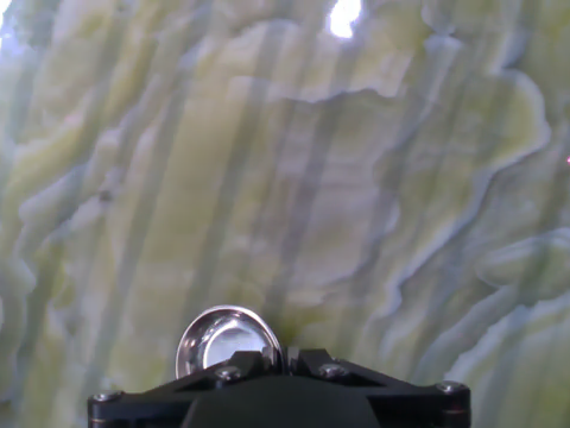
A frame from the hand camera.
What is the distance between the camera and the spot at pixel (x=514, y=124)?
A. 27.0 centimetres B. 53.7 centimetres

A. 27.0 centimetres

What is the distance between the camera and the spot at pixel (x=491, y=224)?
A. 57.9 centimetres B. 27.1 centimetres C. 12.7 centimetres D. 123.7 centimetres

B. 27.1 centimetres

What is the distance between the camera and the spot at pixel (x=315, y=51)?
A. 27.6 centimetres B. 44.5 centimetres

A. 27.6 centimetres

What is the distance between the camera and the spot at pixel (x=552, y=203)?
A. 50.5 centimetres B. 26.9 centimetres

B. 26.9 centimetres

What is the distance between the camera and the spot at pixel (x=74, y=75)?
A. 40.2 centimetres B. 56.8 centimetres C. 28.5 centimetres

C. 28.5 centimetres

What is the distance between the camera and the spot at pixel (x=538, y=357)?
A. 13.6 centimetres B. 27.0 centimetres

B. 27.0 centimetres

